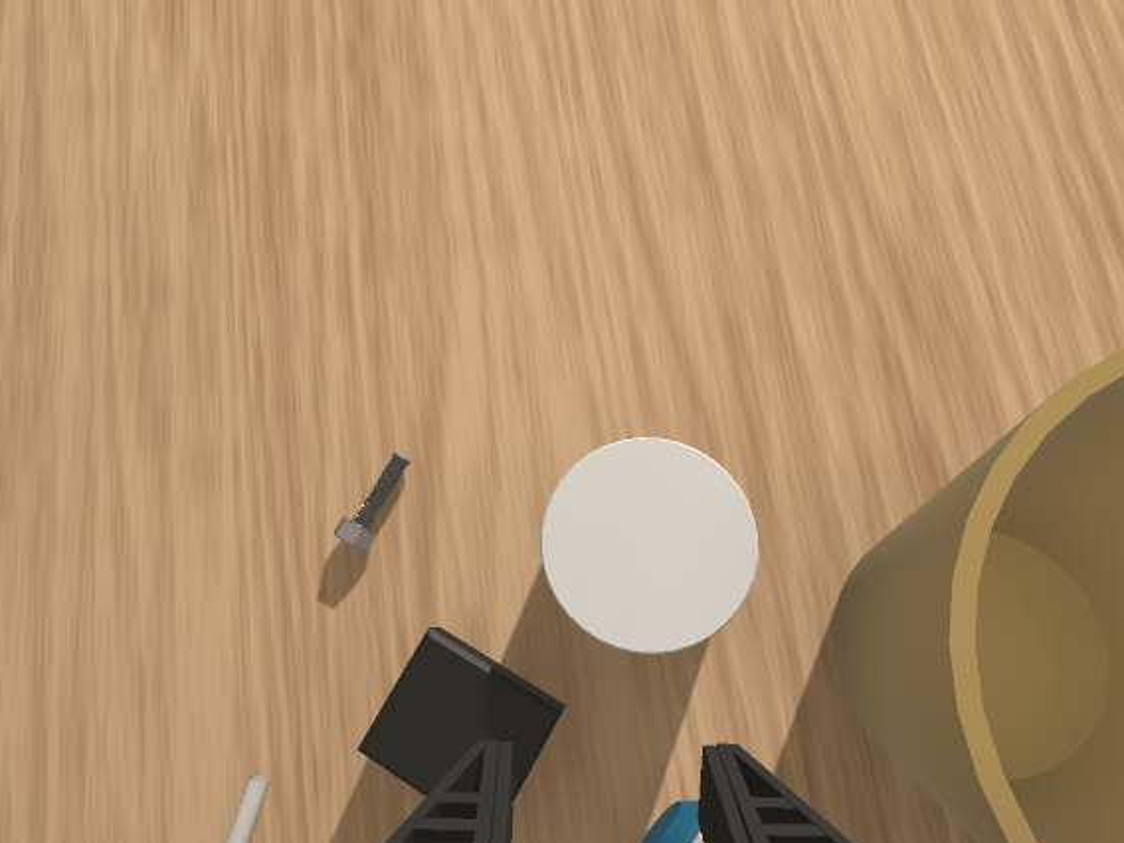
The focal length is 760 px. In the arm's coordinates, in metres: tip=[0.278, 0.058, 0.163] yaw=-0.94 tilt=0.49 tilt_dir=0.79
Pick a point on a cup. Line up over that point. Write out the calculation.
Cup: at (1031, 644)
Where the gripper would land: (605, 718)
Gap right in the image: about 0.100 m
Gap up in the image: about 0.020 m
Image right, in the arm's axes = (cos(yaw), sin(yaw)) = (cos(-0.94), sin(-0.94)) = (0.590, -0.808)
Image up, in the arm's axes = (-sin(yaw), cos(yaw)) = (0.808, 0.590)
Move = gap right * image right + gap up * image up = 0.100 * (0.590, -0.808) + 0.020 * (0.808, 0.590) = (0.075, -0.069) m
Goal = tip + move = (0.278, 0.058) + (0.075, -0.069) = (0.353, -0.011) m
Distance to move = sqrt(0.075^2 + (-0.069)^2) = 0.102 m
Already lined up (within 0.02 m)? 0.102 >= 0.02, so no
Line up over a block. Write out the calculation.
Block: at (458, 713)
Where the gripper would land: (605, 718)
Gap right in the image: about -0.034 m
Gap up in the image: about 0.003 m
Image right, in the arm's axes = (cos(yaw), sin(yaw)) = (cos(-0.94), sin(-0.94)) = (0.590, -0.808)
Image up, in the arm's axes = (-sin(yaw), cos(yaw)) = (0.808, 0.590)
Move = gap right * image right + gap up * image up = -0.034 * (0.590, -0.808) + 0.003 * (0.808, 0.590) = (-0.018, 0.029) m
Goal = tip + move = (0.278, 0.058) + (-0.018, 0.029) = (0.260, 0.087) m
Distance to move = sqrt((-0.018)^2 + 0.029^2) = 0.034 m
Already lined up (within 0.02 m)? 0.034 >= 0.02, so no
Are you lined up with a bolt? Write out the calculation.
Bolt: at (371, 507)
Where the gripper would land: (605, 718)
Gap right in the image: about -0.061 m
Gap up in the image: about 0.052 m
Image right, in the arm's axes = (cos(yaw), sin(yaw)) = (cos(-0.94), sin(-0.94)) = (0.590, -0.808)
Image up, in the arm's axes = (-sin(yaw), cos(yaw)) = (0.808, 0.590)
Move = gap right * image right + gap up * image up = -0.061 * (0.590, -0.808) + 0.052 * (0.808, 0.590) = (0.006, 0.080) m
Goal = tip + move = (0.278, 0.058) + (0.006, 0.080) = (0.284, 0.138) m
Distance to move = sqrt(0.006^2 + 0.080^2) = 0.080 m
Lined up (within 0.02 m)? 0.080 >= 0.02, so no
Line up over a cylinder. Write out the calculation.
Cylinder: at (650, 545)
Where the gripper would land: (605, 718)
Gap right in the image: about 0.009 m
Gap up in the image: about 0.040 m
Image right, in the arm's axes = (cos(yaw), sin(yaw)) = (cos(-0.94), sin(-0.94)) = (0.590, -0.808)
Image up, in the arm's axes = (-sin(yaw), cos(yaw)) = (0.808, 0.590)
Move = gap right * image right + gap up * image up = 0.009 * (0.590, -0.808) + 0.040 * (0.808, 0.590) = (0.038, 0.016) m
Goal = tip + move = (0.278, 0.058) + (0.038, 0.016) = (0.316, 0.074) m
Distance to move = sqrt(0.038^2 + 0.016^2) = 0.041 m
Already lined up (within 0.02 m)? 0.041 >= 0.02, so no
